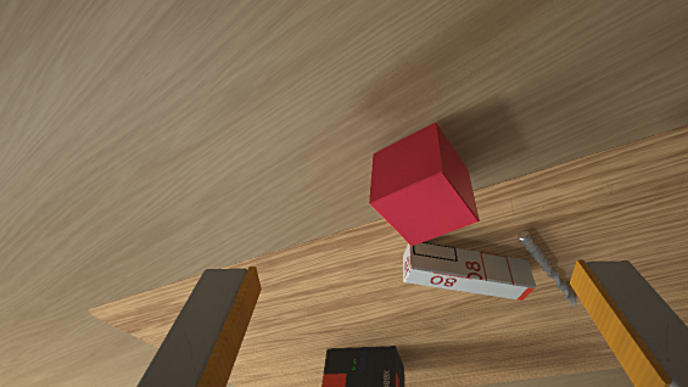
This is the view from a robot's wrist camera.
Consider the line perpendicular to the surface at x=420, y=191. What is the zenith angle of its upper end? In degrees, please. 0
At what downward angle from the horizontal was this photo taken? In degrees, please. 44
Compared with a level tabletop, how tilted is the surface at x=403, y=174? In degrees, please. 90
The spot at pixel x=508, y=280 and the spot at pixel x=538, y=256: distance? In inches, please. 0.8
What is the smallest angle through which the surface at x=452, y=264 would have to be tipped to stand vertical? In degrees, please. 0
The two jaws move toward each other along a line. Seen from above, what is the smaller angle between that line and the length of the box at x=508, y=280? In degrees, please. 13
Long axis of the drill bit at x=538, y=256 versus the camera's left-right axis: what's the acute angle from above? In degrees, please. 50
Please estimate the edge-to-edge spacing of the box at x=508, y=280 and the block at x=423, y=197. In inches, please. 1.3
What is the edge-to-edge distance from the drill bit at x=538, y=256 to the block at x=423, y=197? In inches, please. 2.0
